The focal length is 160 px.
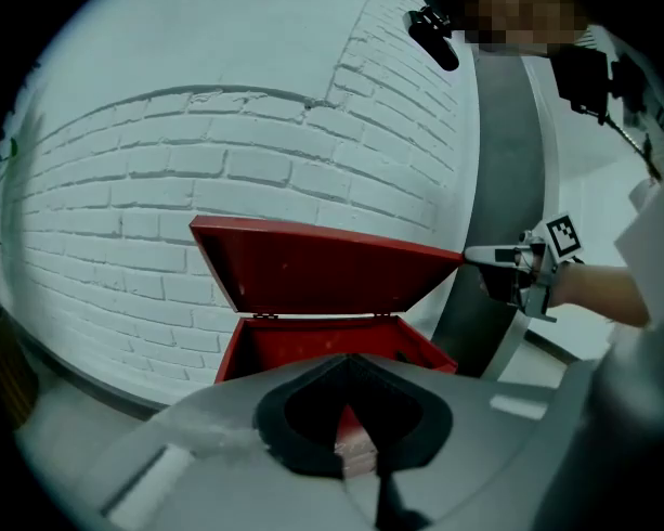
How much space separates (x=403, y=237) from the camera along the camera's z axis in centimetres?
36.9

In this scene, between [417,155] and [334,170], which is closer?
[334,170]

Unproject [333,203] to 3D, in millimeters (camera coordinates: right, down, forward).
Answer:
(2, -122, 308)

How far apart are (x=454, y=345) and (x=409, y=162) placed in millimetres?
522

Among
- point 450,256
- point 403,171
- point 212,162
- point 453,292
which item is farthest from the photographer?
point 453,292

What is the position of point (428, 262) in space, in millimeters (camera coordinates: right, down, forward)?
(137, -4, 211)

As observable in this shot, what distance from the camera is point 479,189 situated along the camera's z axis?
0.340 meters

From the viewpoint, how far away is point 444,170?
35.2 cm

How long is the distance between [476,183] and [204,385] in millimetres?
961

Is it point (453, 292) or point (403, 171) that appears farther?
point (453, 292)

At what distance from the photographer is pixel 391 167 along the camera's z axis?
12.47 inches

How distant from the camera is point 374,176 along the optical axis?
313 millimetres

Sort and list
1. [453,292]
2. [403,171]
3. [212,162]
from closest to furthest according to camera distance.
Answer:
[212,162], [403,171], [453,292]

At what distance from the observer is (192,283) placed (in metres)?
0.274

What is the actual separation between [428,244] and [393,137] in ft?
0.916

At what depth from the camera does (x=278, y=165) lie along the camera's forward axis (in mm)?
265

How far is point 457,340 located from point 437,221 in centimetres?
35.3

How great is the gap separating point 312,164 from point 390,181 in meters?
0.171

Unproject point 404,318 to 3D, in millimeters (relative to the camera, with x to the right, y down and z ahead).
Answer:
(213, 155, 443)

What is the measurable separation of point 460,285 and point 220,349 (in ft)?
2.149

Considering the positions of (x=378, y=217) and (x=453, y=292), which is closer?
(x=378, y=217)

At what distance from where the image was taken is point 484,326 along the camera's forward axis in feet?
1.036

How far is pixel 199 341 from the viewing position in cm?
30.2
